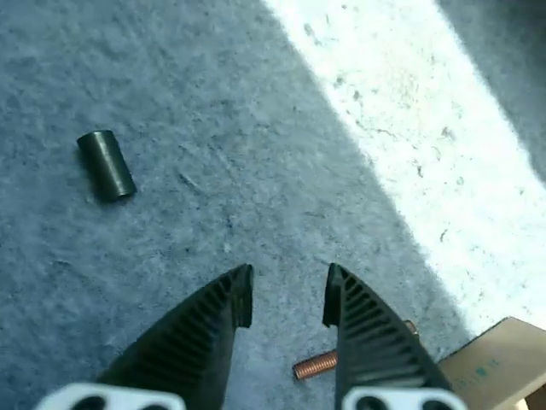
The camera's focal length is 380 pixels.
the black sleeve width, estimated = 2.0 cm
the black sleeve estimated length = 3.5 cm
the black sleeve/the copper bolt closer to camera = the black sleeve
